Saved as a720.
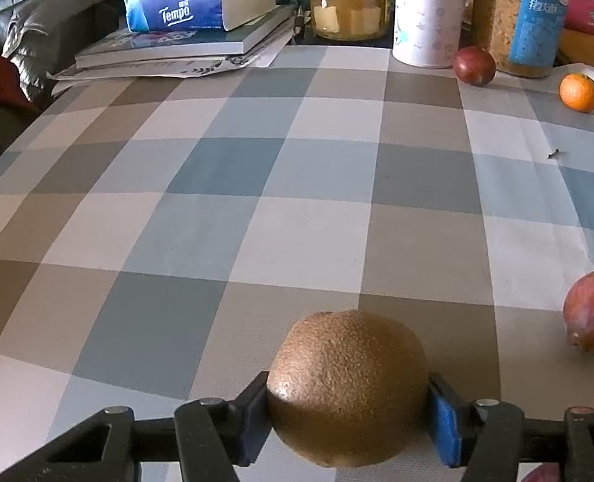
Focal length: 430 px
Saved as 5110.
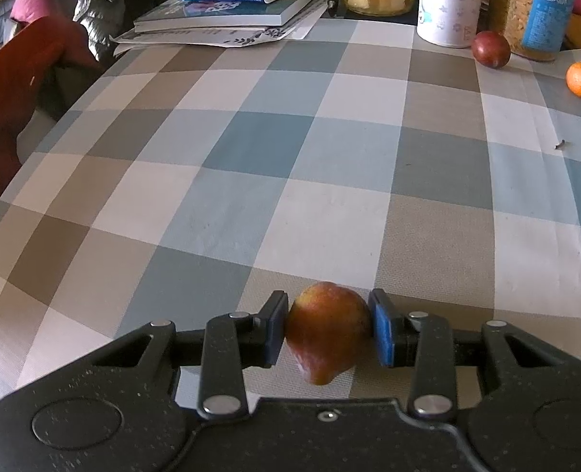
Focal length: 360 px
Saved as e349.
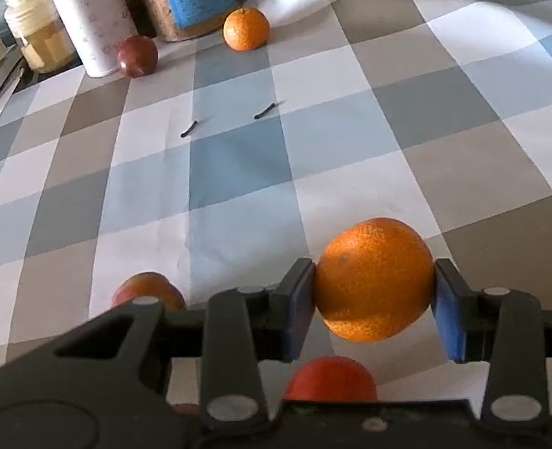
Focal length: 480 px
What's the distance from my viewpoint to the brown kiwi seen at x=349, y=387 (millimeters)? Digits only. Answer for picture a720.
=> 115
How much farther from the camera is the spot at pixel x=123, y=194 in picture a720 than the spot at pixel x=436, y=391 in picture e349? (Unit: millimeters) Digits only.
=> 93
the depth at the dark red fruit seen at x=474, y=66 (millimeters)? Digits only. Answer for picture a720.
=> 328
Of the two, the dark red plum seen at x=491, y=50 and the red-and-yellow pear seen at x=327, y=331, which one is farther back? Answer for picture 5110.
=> dark red plum
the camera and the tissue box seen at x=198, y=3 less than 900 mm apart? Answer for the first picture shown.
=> Yes.
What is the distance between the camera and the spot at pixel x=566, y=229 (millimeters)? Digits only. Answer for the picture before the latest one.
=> 171
